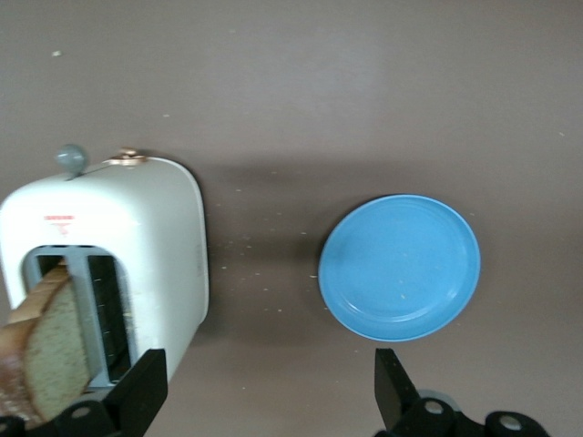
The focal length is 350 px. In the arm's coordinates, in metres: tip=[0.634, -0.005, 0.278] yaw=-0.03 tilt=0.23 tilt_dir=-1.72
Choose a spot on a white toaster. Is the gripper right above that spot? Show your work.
White toaster: at (137, 237)
Spot straight below the gripper: (291, 201)
Offset right in the picture ≈ -0.118 m
Offset up in the picture ≈ 0.014 m, after correcting for the viewing angle (in raw pixels, the point is below the landing spot)
Picture right, in the arm's axes = (cos(yaw), sin(yaw)) = (cos(-0.03), sin(-0.03)) = (1.000, -0.030)
Picture up, in the arm's axes = (-sin(yaw), cos(yaw)) = (0.030, 1.000)
Move = offset right × picture right + offset up × picture up = -0.118 × (1.000, -0.030) + 0.014 × (0.030, 1.000) = (-0.118, 0.018) m
Goal = tip + move = (0.634, -0.005) + (-0.118, 0.018) = (0.516, 0.013) m
Length of the move = √((-0.118)² + 0.018²) = 0.119 m
Lined up (within 0.02 m)? 0.119 ≥ 0.02, so no
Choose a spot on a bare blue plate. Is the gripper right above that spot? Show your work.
Bare blue plate: at (400, 269)
Spot straight below the gripper: (291, 201)
Offset right in the picture ≈ 0.137 m
Offset up in the picture ≈ -0.091 m
Picture right, in the arm's axes = (cos(yaw), sin(yaw)) = (cos(-0.03), sin(-0.03)) = (1.000, -0.030)
Picture up, in the arm's axes = (-sin(yaw), cos(yaw)) = (0.030, 1.000)
Move = offset right × picture right + offset up × picture up = 0.137 × (1.000, -0.030) + (-0.091) × (0.030, 1.000) = (0.134, -0.095) m
Goal = tip + move = (0.634, -0.005) + (0.134, -0.095) = (0.768, -0.100) m
Length of the move = √(0.134² + (-0.095)²) = 0.164 m
Lined up (within 0.02 m)? 0.164 ≥ 0.02, so no
